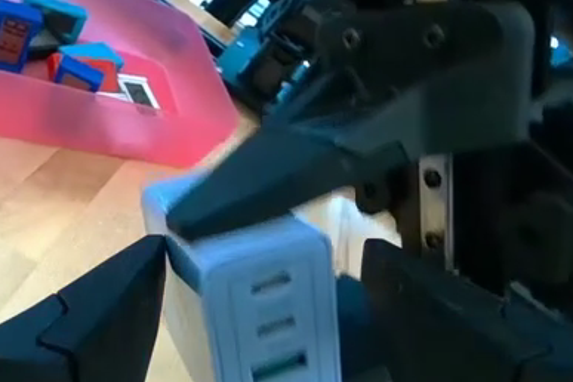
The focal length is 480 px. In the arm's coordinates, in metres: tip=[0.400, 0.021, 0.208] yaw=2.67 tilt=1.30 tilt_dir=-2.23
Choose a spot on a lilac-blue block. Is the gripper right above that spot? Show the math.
Lilac-blue block: at (258, 302)
Where the gripper would land: (262, 257)
Error right in the picture ≈ -0.007 m
Error up in the picture ≈ -0.018 m
Picture right, in the arm's axes = (cos(yaw), sin(yaw)) = (cos(2.67), sin(2.67)) = (-0.891, 0.454)
Picture up, in the arm's axes = (-sin(yaw), cos(yaw)) = (-0.454, -0.891)
Move = error right × picture right + error up × picture up = -0.007 × (-0.891, 0.454) + (-0.018) × (-0.454, -0.891) = (0.014, 0.013) m
Goal = tip + move = (0.400, 0.021) + (0.014, 0.013) = (0.414, 0.034) m
Length of the move = √(0.014² + 0.013²) = 0.019 m
Lined up (within 0.02 m)? 0.019 < 0.02, so yes
